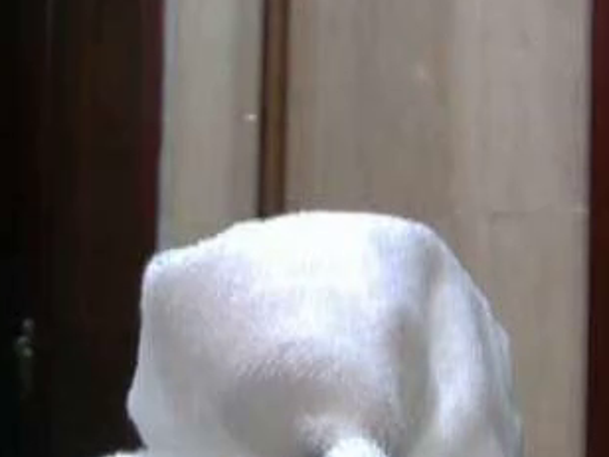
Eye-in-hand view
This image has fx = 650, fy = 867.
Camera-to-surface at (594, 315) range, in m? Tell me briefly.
Around 0.66 meters.
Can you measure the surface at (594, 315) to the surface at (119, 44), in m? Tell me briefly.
Approximately 1.11 meters.
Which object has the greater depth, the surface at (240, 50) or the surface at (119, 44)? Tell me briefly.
The surface at (119, 44), I'd say.
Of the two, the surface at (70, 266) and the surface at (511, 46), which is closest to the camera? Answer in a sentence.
I'd say the surface at (511, 46).
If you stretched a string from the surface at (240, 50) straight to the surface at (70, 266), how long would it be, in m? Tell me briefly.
Roughly 0.69 meters.
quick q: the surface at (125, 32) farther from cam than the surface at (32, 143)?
no
